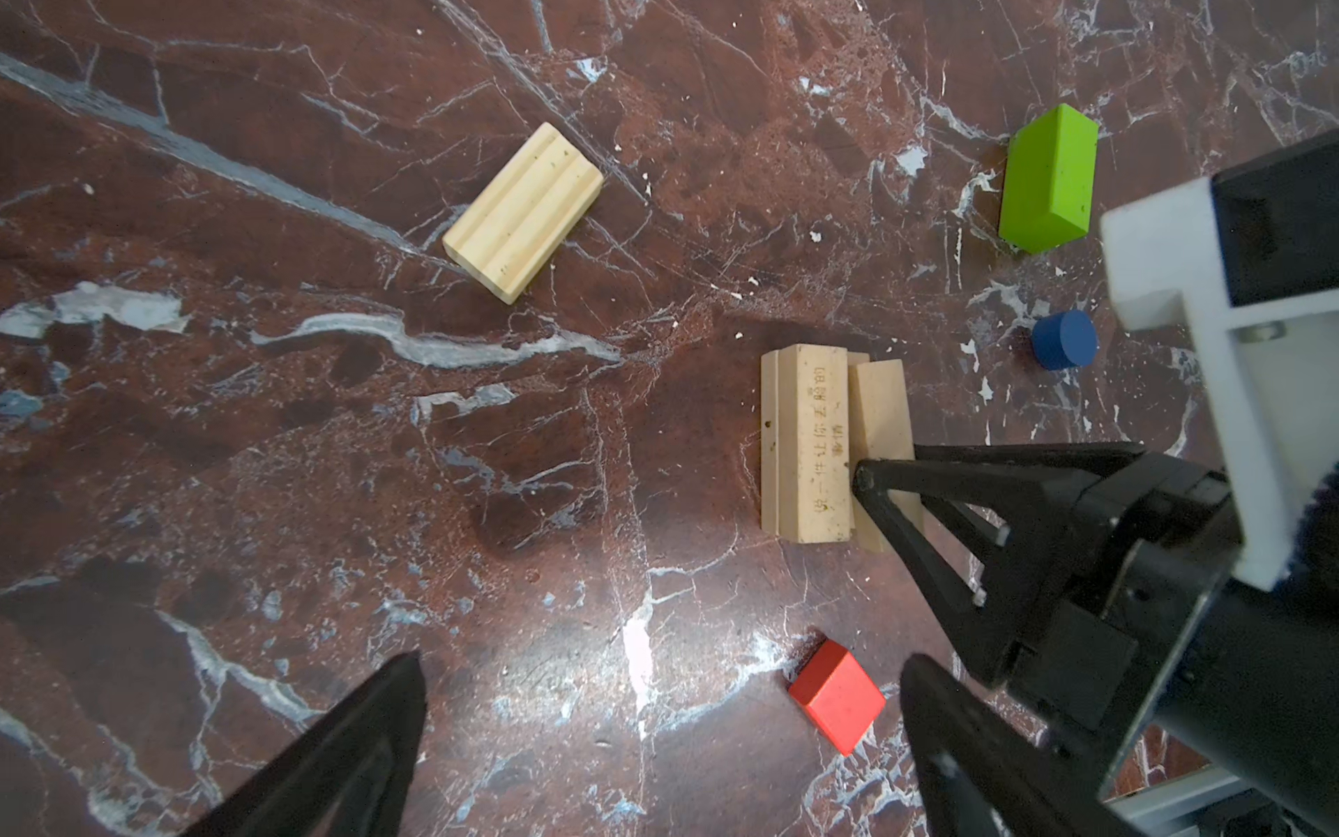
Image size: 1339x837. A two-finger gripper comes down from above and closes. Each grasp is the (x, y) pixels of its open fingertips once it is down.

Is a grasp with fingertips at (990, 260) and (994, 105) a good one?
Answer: No

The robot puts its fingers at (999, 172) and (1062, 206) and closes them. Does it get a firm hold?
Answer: Yes

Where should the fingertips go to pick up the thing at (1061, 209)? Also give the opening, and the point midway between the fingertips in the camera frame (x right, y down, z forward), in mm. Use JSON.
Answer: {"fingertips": [[984, 192], [1071, 246]], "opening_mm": 71, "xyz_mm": [209, -106, 269]}

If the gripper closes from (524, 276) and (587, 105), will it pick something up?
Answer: No

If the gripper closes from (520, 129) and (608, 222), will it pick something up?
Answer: Yes

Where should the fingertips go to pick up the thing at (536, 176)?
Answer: [[470, 172], [581, 267]]

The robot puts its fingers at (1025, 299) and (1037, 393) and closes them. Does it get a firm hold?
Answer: No

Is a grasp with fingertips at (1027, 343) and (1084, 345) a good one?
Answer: Yes

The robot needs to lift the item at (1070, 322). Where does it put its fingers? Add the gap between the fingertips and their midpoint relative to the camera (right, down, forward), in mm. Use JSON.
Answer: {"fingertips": [[1047, 296], [1064, 387]], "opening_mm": 51, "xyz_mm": [229, -41, 275]}

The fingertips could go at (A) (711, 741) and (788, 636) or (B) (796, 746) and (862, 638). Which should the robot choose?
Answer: B

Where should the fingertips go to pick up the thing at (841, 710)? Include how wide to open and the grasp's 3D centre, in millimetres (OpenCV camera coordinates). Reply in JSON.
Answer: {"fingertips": [[794, 742], [863, 644]], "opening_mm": 52, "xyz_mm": [75, 118, 215]}

